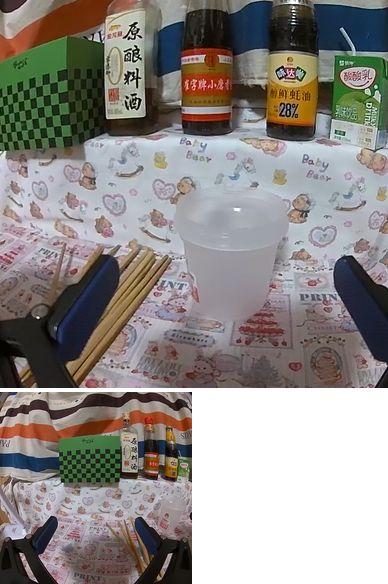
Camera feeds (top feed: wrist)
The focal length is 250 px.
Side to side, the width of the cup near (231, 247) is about 2.8 inches.
